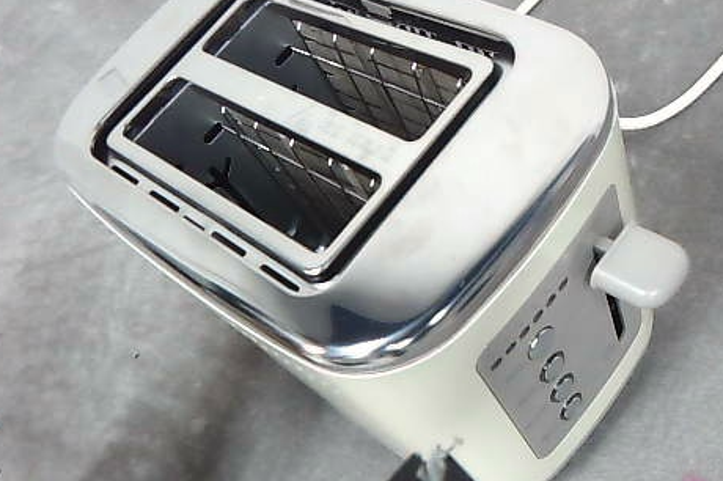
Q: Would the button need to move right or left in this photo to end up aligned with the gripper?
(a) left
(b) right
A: (a) left
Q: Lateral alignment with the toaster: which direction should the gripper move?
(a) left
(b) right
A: (a) left
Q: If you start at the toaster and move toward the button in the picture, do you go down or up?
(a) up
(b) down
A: (b) down
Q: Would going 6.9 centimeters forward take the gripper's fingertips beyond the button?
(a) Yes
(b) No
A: (b) No
